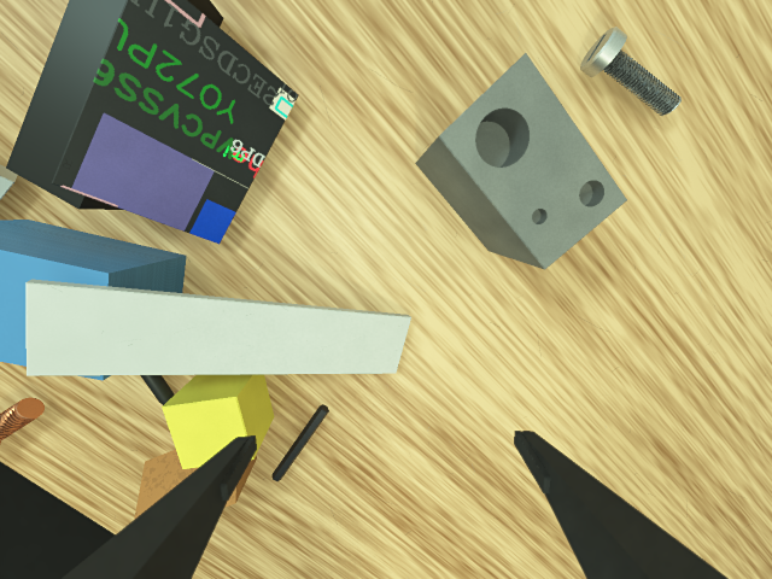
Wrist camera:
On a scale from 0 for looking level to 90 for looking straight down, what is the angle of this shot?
About 76°.
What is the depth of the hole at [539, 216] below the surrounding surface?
About 0.2 inches.
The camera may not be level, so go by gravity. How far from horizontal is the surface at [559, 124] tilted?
About 0°.
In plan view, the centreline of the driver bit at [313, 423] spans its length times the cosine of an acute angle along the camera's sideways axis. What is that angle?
About 56°.
